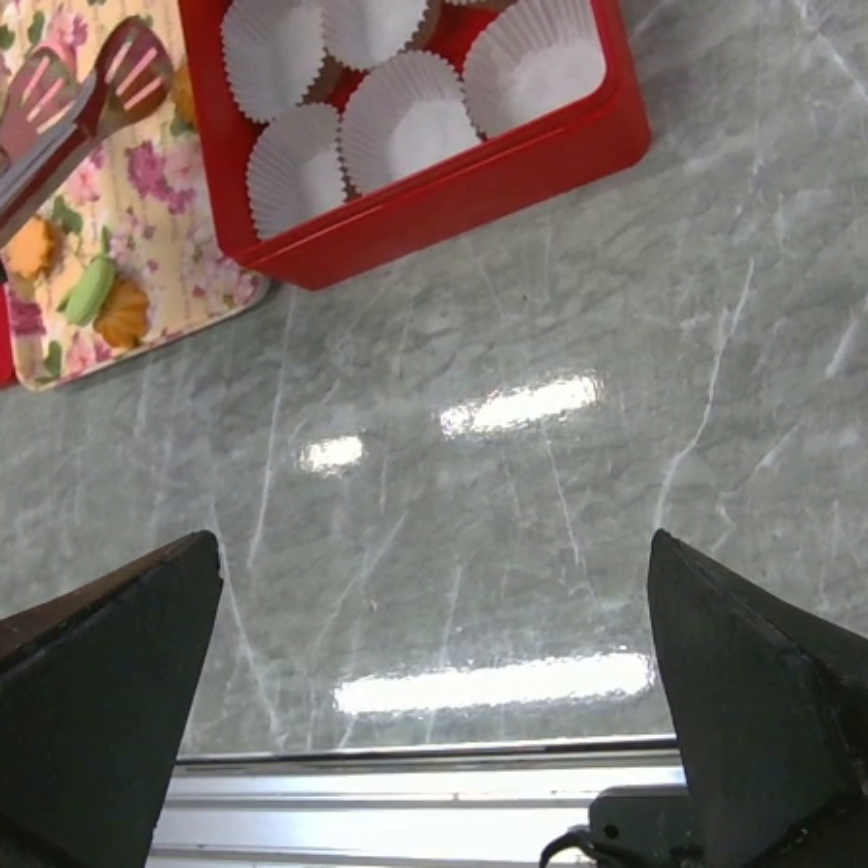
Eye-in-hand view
For the orange cookie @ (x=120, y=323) to reach the red box @ (x=592, y=136), which vertical direction in the image does it need to move?
a. up
b. down
a.
Which horizontal direction does the red box @ (x=592, y=136) take toward the orange cookie in this image, right or left?
a. right
b. left
b.
The red box @ (x=592, y=136) is the target. Does the orange cookie need to go farther from the camera or closer to it to reach it? Select one.
a. closer
b. farther
a.
